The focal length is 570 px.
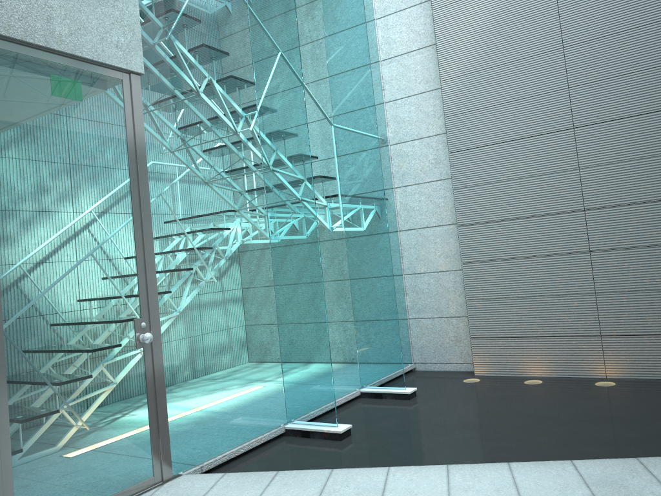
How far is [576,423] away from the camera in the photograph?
3229 millimetres

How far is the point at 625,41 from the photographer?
4.11 meters

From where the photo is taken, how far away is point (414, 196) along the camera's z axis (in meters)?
5.20

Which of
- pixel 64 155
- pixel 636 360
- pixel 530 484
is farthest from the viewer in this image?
pixel 636 360

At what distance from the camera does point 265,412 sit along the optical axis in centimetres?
347

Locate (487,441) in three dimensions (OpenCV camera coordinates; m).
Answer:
(0.85, 1.15, 3.08)

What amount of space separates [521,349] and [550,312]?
1.24 ft

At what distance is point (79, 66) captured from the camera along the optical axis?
8.77ft

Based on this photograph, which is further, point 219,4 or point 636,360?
point 636,360

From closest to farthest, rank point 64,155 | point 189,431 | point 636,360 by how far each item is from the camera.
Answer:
point 64,155, point 189,431, point 636,360

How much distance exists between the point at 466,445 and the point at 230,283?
1582mm

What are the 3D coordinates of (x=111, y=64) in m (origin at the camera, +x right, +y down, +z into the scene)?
(-1.07, -0.80, 2.80)

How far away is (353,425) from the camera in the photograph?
3.63m

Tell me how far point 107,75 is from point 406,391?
2872mm

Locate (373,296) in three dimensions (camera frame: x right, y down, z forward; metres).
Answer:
(0.33, 0.52, 4.36)

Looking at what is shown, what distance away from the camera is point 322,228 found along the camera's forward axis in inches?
167

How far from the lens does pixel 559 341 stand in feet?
14.3

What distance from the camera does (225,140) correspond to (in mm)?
3458

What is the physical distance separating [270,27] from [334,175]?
1.24 m

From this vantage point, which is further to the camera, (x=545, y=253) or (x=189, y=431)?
(x=545, y=253)

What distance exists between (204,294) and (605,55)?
332 centimetres

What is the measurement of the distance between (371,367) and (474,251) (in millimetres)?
1284

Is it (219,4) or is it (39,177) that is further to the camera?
(219,4)
